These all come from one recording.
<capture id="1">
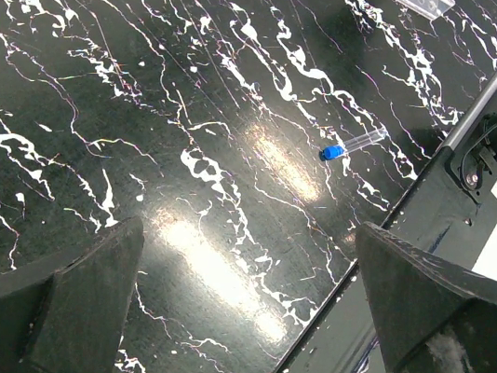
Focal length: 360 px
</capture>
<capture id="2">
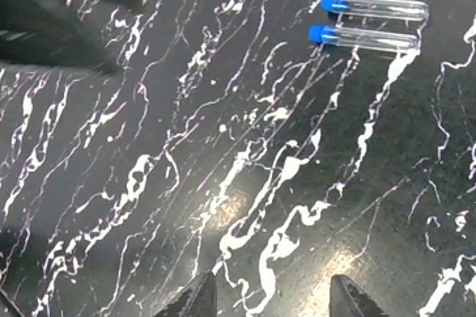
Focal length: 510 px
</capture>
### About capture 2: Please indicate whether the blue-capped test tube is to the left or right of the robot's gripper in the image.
Right

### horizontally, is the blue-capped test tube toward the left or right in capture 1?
Right

